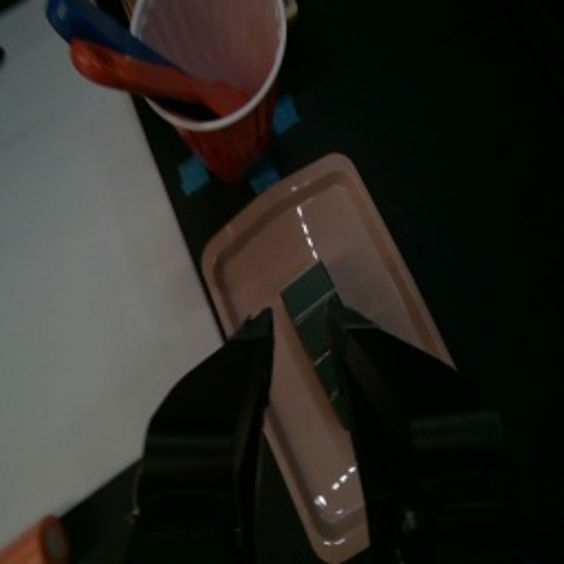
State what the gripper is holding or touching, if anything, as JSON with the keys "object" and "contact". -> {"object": "dark green segmented item", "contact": "unclear; the fingertips are near it, but a grasp can't be confirmed"}
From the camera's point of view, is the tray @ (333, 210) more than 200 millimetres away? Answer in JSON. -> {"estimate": true}
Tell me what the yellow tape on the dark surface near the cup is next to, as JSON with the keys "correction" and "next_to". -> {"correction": "the tape-like pieces are blue, not yellow", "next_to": "the base of the cup"}
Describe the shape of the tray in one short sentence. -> The tray is a long rectangle with rounded corners and a raised rim.
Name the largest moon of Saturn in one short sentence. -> Titan is the largest moon of Saturn.
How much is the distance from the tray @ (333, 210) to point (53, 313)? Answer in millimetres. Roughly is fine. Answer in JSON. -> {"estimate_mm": 264}
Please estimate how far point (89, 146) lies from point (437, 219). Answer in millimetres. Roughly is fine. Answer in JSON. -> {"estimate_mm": 340}
